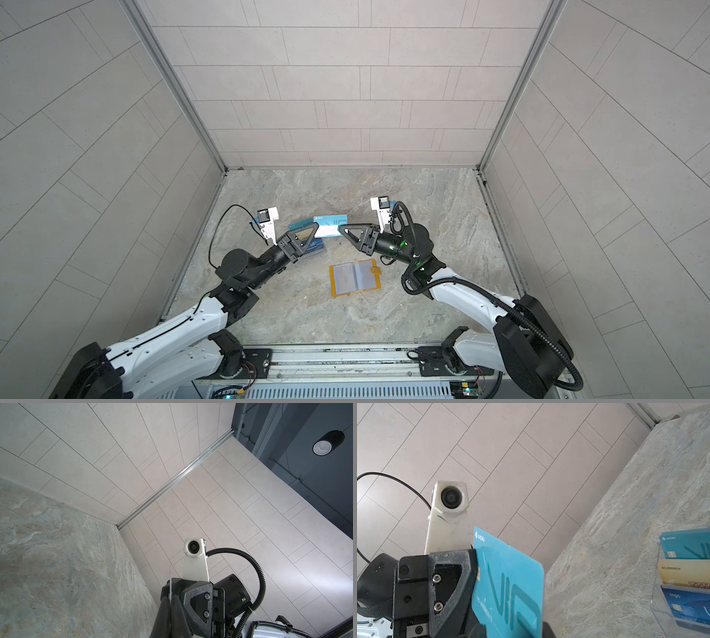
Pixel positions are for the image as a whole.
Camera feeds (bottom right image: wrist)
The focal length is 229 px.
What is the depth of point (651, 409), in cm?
71.7
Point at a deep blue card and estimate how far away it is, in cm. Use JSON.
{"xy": [708, 612], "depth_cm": 26.8}
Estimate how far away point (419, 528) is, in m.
0.695
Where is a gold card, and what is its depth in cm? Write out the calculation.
Position in the image: (697, 574)
Endpoints: (699, 587), (702, 560)
Apparent span = sqrt((702 - 699)^2 + (587 - 560)^2) = 27 px
True span: about 3.2 cm
Depth = focal length * true span / apparent span = 229 * 3.2 / 27 = 27.1 cm
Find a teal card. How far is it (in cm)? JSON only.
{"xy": [511, 603], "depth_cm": 10.1}
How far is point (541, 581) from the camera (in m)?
0.078
